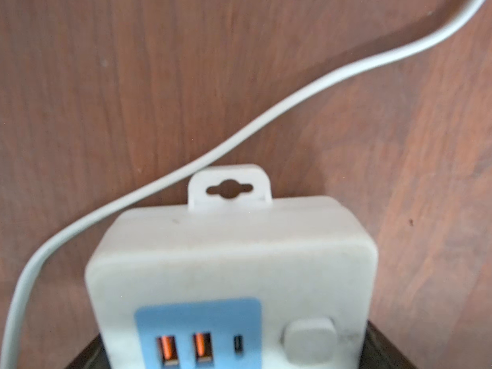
Q: The white power strip located at (231, 288) is the target. How far do I shift sideways and vertically to align?
A: 0.003 meters left, 0.031 meters up
